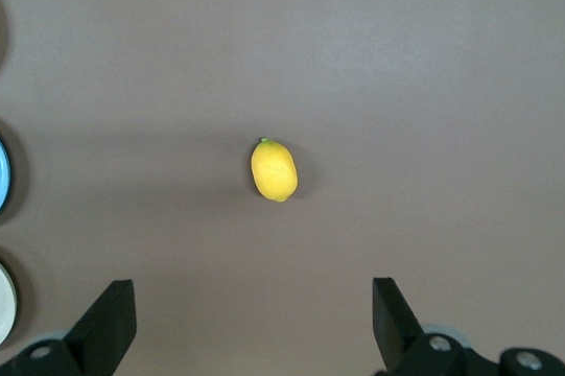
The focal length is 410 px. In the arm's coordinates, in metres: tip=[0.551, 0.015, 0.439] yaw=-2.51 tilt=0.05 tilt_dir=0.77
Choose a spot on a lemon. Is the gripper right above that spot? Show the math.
Lemon: pixel (273, 166)
Spot straight below the gripper: (287, 140)
Error right in the image ~ -0.017 m
Error up in the image ~ -0.027 m
Image right, in the arm's axes = (cos(yaw), sin(yaw)) = (cos(-2.51), sin(-2.51)) = (-0.807, -0.590)
Image up, in the arm's axes = (-sin(yaw), cos(yaw)) = (0.590, -0.807)
Move = error right * image right + error up * image up = -0.017 * (-0.807, -0.590) + (-0.027) * (0.590, -0.807) = (-0.002, 0.032) m
Target = tip + move = (0.551, 0.015) + (-0.002, 0.032) = (0.549, 0.047) m
Length of the move = sqrt((-0.002)**2 + 0.032**2) = 0.032 m
Lined up (within 0.02 m)? 0.032 >= 0.02, so no
